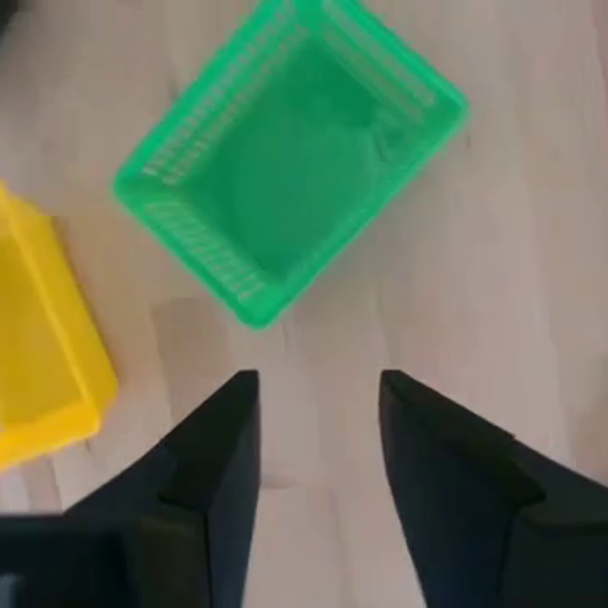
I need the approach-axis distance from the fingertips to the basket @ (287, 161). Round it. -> Approximately 0.24 m
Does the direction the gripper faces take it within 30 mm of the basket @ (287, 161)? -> Yes
